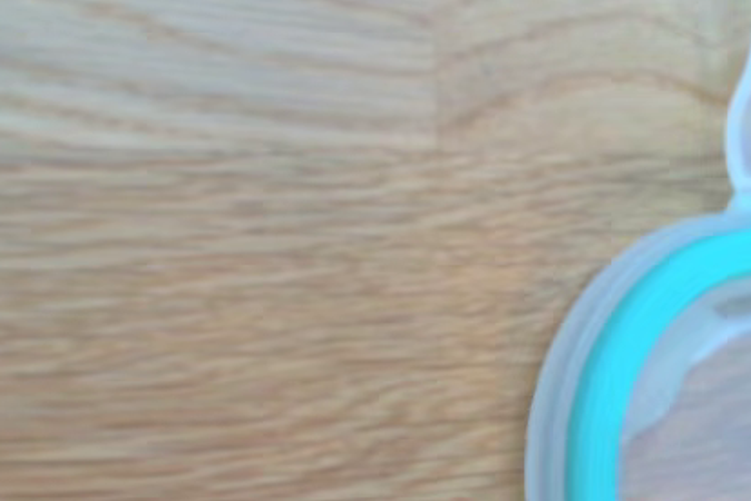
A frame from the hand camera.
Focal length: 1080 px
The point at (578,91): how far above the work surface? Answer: about 0.0 cm
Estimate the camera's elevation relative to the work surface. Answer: about 12.2 cm
